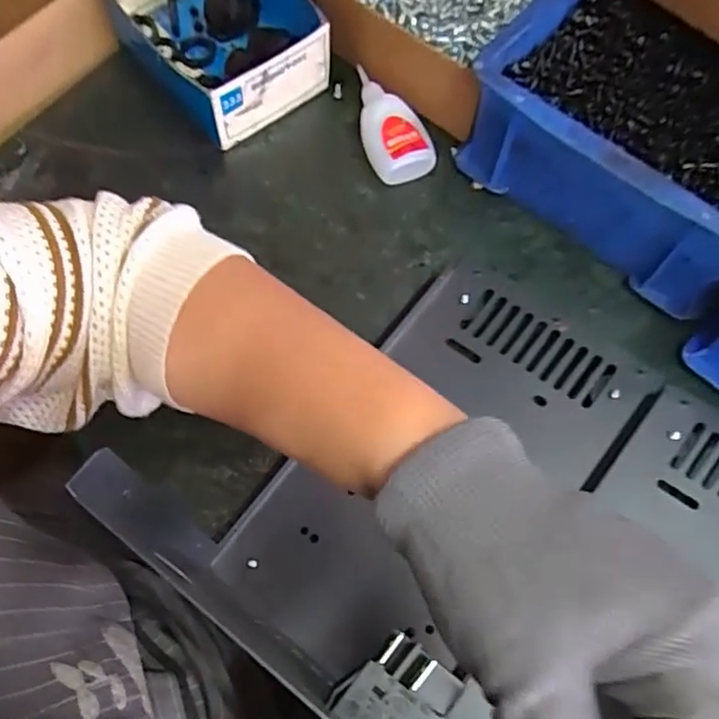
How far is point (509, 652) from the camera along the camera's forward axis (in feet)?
0.493

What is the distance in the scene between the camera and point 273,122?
0.485 metres

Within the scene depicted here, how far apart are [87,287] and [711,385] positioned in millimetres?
375

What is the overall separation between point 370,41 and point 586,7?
0.143 metres

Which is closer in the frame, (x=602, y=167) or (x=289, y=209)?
(x=602, y=167)

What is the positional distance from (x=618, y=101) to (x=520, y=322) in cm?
16.1

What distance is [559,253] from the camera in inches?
18.00

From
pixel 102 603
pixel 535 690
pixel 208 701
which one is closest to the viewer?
pixel 535 690

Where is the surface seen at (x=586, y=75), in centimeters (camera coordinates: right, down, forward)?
(14.4, -18.1, 44.8)

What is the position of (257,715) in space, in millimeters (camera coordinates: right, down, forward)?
(-88, 310, 477)

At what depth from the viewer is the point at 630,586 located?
0.503ft

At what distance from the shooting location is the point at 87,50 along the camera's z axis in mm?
489

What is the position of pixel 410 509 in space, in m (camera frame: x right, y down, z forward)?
(0.015, 0.046, 0.178)

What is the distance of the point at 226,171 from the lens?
1.561ft

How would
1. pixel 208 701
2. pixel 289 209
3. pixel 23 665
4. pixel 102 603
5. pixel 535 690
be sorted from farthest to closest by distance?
pixel 289 209, pixel 208 701, pixel 102 603, pixel 23 665, pixel 535 690

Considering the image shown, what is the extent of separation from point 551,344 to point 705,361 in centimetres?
9.3

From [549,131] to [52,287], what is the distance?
0.293 m

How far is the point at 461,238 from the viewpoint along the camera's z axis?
0.449 m

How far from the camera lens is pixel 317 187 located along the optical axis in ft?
1.529

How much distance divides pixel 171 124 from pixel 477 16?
0.758ft

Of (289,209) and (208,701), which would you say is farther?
(289,209)

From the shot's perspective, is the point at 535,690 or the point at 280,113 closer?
the point at 535,690

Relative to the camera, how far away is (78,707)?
0.772 feet
